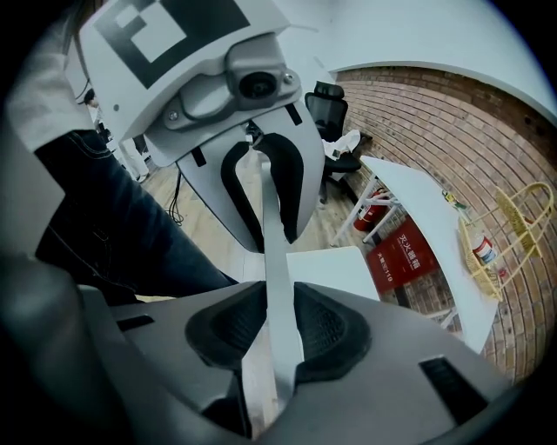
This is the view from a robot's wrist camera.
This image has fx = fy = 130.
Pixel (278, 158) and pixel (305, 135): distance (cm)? 3.7 cm
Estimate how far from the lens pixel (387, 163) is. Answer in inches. 19.9 in
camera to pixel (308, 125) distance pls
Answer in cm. 9.6 cm
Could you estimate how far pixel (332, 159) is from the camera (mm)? 1232 mm
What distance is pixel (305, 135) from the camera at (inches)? 3.9 in
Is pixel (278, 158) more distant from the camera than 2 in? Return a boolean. true
